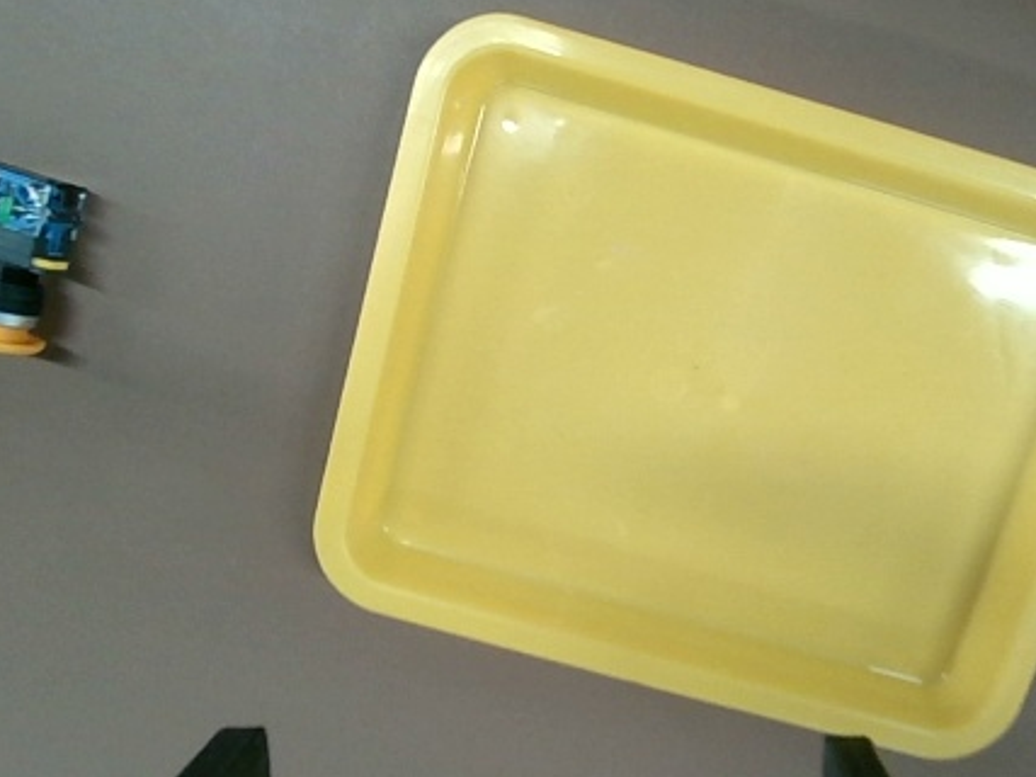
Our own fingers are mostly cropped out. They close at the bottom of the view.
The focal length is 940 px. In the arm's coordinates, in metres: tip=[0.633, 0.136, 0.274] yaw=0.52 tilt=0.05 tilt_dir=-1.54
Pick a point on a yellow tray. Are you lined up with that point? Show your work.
Yellow tray: at (743, 394)
Where the gripper would land: (601, 446)
Error right in the picture: about 0.065 m
Error up in the picture: about 0.024 m
Picture right, in the arm's axes = (cos(yaw), sin(yaw)) = (cos(0.52), sin(0.52)) = (0.868, 0.497)
Picture up, in the arm's axes = (-sin(yaw), cos(yaw)) = (-0.497, 0.868)
Move = error right * picture right + error up * picture up = 0.065 * (0.868, 0.497) + 0.024 * (-0.497, 0.868) = (0.044, 0.053) m
Target = tip + move = (0.633, 0.136) + (0.044, 0.053) = (0.677, 0.189) m
Distance to move = sqrt(0.044^2 + 0.053^2) = 0.069 m
Lined up (within 0.02 m)? 0.069 >= 0.02, so no
